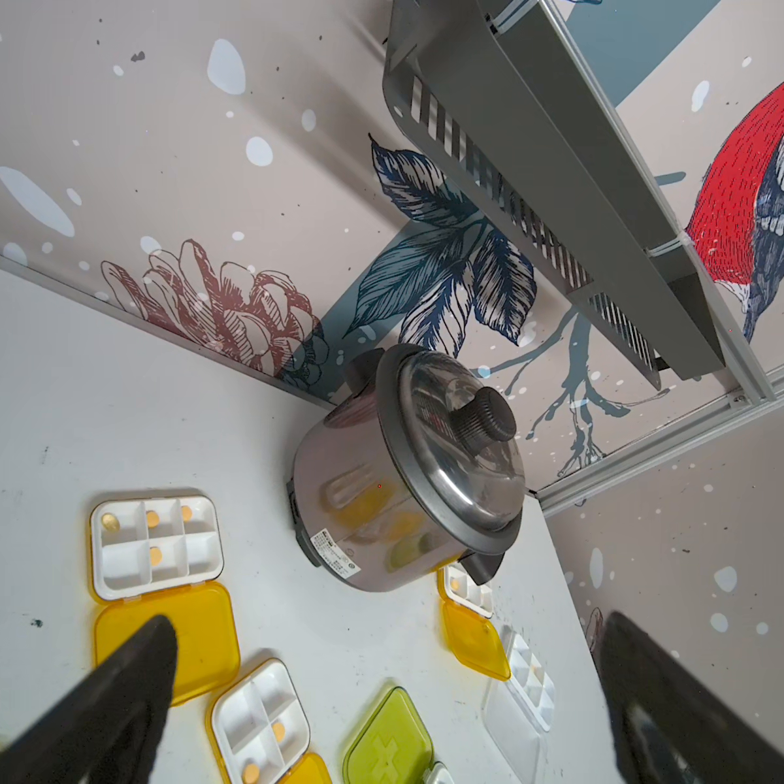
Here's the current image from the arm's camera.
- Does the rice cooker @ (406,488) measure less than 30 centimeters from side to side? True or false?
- true
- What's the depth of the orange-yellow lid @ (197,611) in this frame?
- about 34.8 centimeters
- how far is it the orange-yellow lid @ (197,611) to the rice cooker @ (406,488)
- about 18.9 centimeters
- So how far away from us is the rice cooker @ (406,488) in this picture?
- about 34.8 centimeters
